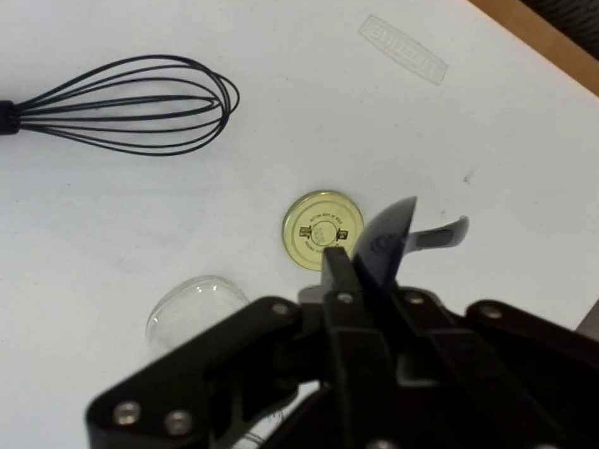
[request] How far does the spot at (560,28) lie from the point of view of this shot? Tell me briefly.
[reply] About 0.457m.
[request] which is nearer, the spot at (493,223) or the spot at (227,68)
Tell me briefly.
[reply] That's the spot at (227,68).
[request] If I drew a straight line from the spot at (130,117) to the spot at (227,68), how long would it be? Tell me briefly.
[reply] Roughly 0.077m.
[request] So how far away from us is the spot at (138,399) in this picture? Tell me briefly.
[reply] It's roughly 0.085m from the lens.
[request] At what distance from the camera does the spot at (355,35) appear? Tell me briefly.
[reply] Depth: 0.339m.
[request] I'd like the distance from the camera to the spot at (130,117). Tell me briefly.
[reply] Approximately 0.324m.
